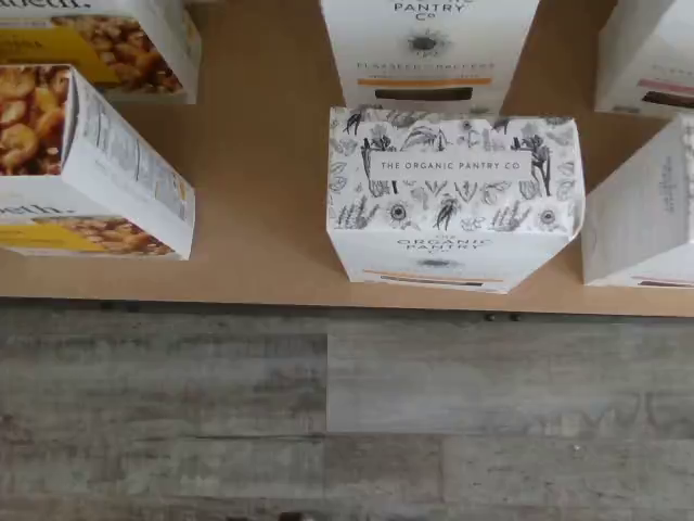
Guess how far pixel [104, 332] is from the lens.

Depth: 57.5 centimeters.

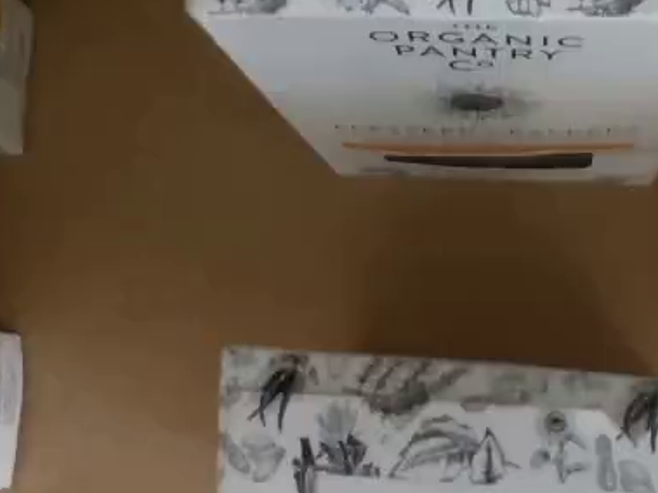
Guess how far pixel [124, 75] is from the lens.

Depth: 42.0 centimeters.

